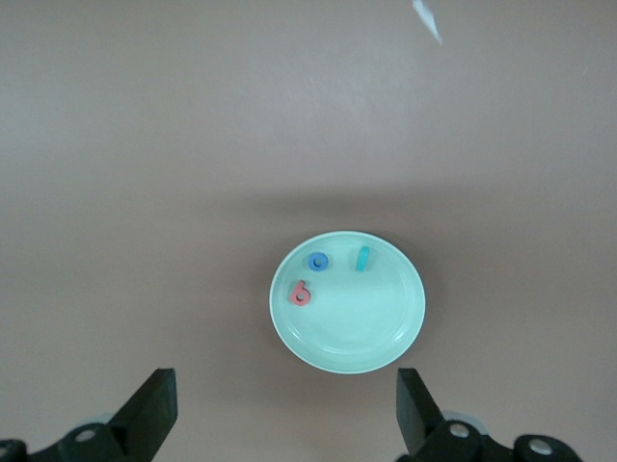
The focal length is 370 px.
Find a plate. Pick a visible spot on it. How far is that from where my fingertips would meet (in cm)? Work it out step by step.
Where the fingertips would meet: at (288, 376), depth ≈ 16.4 cm
Plate: at (348, 302), depth ≈ 49.7 cm
Ahead = object depth - fingertip depth = 49.7 - 16.4 = 33.3 cm
Right of the fingertips ≈ 6.0 cm
Down from the fingertips ≈ 2.8 cm
Distance = √(ahead² + right² + down²) = √(33.3² + 6.0² + 2.8²) = 34.0 cm
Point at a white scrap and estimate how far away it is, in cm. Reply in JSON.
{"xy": [425, 18], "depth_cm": 40.8}
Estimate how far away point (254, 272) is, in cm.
50.3
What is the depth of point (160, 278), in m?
0.52
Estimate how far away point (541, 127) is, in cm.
42.6
